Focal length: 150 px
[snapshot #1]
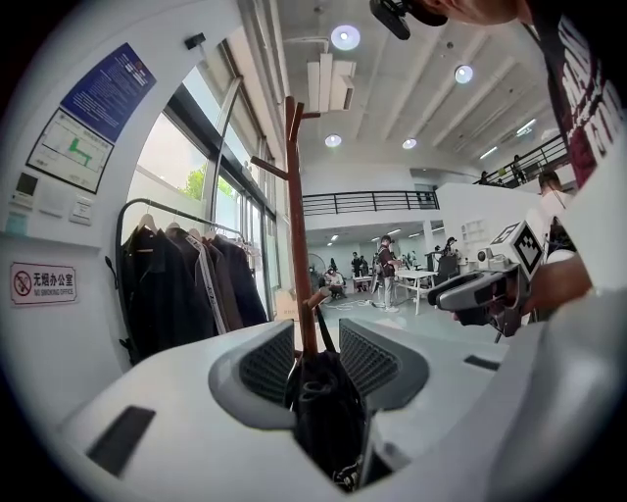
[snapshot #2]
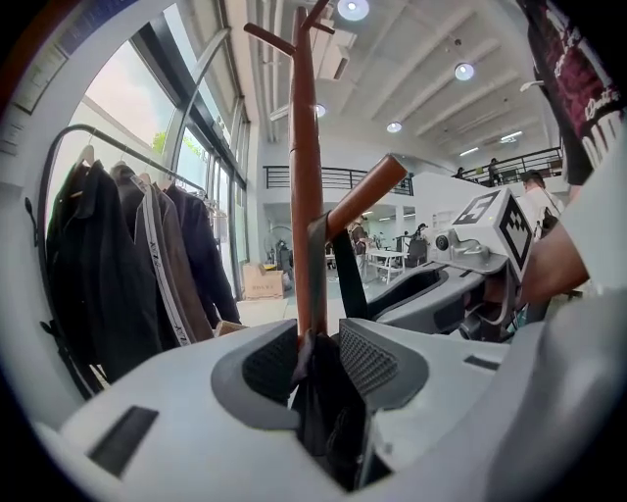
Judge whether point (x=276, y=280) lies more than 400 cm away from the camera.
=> no
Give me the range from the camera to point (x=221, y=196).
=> ~207 cm
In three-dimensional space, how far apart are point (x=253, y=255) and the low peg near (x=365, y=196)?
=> ~374 cm
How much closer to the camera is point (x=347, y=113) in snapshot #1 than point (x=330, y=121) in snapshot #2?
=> 95 cm
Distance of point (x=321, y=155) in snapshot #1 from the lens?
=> ~531 cm
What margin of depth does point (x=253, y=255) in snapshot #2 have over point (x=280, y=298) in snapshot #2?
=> ~81 cm
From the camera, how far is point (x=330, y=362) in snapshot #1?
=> ~23 cm
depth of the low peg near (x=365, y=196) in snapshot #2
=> ~10 cm
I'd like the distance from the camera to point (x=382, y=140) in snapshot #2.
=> ~492 cm
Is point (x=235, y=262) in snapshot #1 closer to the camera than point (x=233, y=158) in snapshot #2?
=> yes
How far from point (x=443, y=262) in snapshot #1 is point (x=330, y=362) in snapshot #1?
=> ~387 cm
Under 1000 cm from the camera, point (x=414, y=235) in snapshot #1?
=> yes
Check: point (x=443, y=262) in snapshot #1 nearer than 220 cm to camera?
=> no
